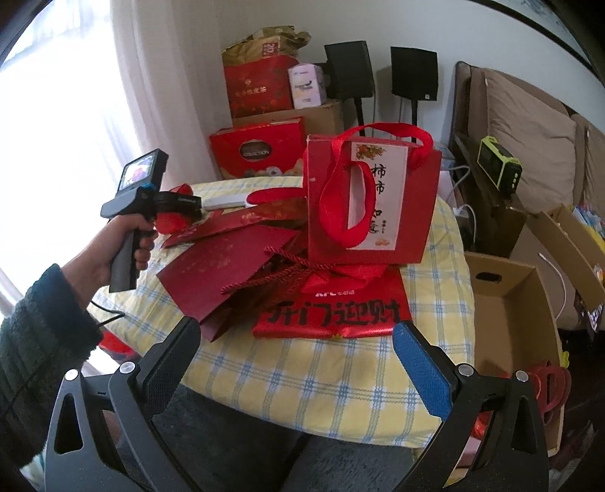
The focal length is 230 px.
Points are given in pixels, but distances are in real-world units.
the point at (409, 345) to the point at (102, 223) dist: 72cm
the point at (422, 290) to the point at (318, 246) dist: 12cm
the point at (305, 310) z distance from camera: 21cm
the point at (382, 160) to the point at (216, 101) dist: 76cm
